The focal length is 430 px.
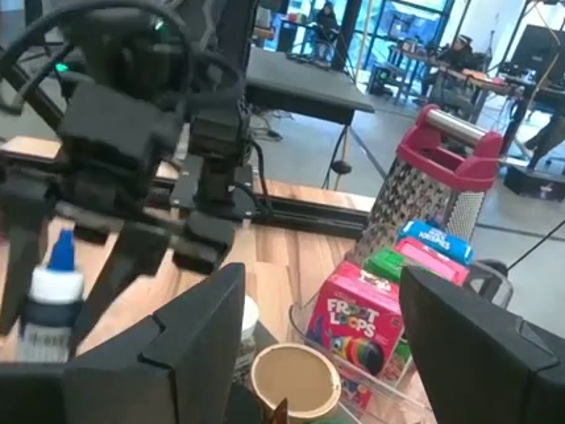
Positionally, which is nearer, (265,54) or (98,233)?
(98,233)

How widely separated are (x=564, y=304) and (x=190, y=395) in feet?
9.28

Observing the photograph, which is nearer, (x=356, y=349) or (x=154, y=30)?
(x=154, y=30)

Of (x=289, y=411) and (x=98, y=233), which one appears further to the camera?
(x=98, y=233)

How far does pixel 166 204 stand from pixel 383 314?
0.40 m

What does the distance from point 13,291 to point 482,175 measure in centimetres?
46.2

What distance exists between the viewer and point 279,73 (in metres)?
1.10

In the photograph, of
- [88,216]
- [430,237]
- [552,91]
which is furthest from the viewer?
[552,91]

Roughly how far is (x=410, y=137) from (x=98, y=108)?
41.0cm

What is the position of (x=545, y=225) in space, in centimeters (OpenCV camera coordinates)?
(211.4, 11.1, 335.6)

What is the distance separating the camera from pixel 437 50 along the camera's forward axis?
4520 mm

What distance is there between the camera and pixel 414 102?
15.608 ft

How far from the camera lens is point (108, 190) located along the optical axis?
0.27 metres

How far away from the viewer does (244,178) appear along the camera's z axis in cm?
69.3

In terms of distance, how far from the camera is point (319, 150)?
3523 mm

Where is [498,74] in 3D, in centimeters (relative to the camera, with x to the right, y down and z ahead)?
(215.6, -137.4, 417.2)

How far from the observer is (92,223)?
27.4cm

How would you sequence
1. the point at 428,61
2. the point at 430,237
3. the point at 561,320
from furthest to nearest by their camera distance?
the point at 428,61
the point at 561,320
the point at 430,237

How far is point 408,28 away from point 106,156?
4939 mm

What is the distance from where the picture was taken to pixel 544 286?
2.49 meters

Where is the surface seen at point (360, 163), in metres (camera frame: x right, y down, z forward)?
(0.638, -0.395, 3.487)

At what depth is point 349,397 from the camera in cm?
38.0

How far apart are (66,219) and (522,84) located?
4434mm
